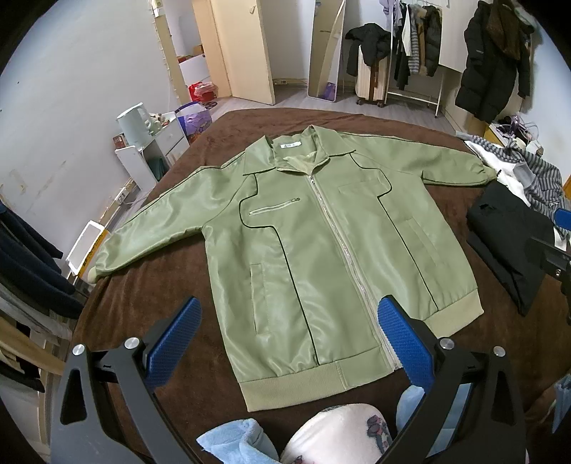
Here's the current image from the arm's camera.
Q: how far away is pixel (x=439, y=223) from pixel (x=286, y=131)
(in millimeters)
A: 537 millimeters
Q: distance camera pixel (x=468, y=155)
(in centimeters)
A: 53.9 centimeters
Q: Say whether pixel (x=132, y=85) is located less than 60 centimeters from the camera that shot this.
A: Nope
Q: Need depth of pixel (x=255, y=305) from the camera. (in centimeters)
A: 36.2 centimeters
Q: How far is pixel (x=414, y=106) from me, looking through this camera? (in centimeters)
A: 174.4 centimeters
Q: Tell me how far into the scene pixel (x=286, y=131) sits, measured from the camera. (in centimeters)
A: 67.2 centimeters
